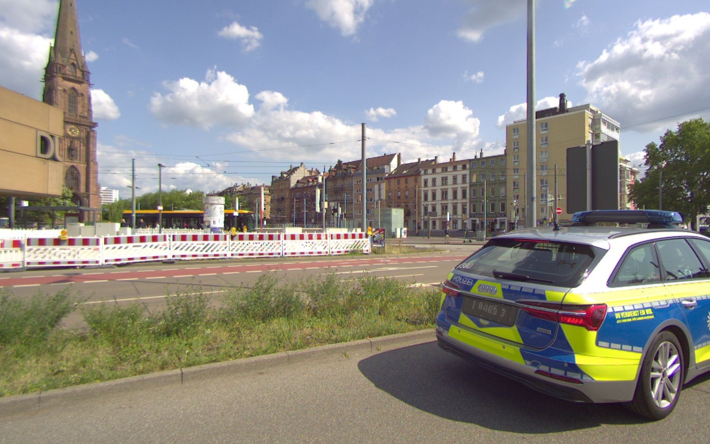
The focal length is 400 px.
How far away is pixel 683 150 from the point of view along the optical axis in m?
66.6

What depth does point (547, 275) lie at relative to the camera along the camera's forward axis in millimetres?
3354

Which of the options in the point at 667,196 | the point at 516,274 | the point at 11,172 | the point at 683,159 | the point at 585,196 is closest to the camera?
the point at 516,274

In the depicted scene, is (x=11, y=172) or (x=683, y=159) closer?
(x=11, y=172)

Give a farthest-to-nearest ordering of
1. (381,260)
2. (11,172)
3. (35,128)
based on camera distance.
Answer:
1. (35,128)
2. (11,172)
3. (381,260)

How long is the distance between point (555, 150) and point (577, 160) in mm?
75548

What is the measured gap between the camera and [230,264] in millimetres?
13810

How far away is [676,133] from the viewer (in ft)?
218

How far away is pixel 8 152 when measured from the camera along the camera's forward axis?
777 inches

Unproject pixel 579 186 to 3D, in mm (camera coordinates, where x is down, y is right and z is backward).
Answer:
(-831, 5463, -9495)

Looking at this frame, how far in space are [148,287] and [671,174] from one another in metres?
83.6

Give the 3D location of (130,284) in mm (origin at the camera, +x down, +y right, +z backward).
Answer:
(1427, -5323, -9647)

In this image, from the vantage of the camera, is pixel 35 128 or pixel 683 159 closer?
pixel 35 128

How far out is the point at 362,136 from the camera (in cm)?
2299

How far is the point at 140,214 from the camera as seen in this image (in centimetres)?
3914

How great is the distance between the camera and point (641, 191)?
69935 millimetres

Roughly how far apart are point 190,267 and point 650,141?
87.2m

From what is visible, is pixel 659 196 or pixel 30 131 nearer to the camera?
pixel 30 131

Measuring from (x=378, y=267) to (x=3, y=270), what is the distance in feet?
39.1

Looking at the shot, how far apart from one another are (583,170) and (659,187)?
7606cm

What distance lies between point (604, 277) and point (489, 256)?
3.28 feet

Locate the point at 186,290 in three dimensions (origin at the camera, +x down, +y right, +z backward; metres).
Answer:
(1.48, -3.77, -9.06)

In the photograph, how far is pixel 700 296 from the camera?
3366 millimetres
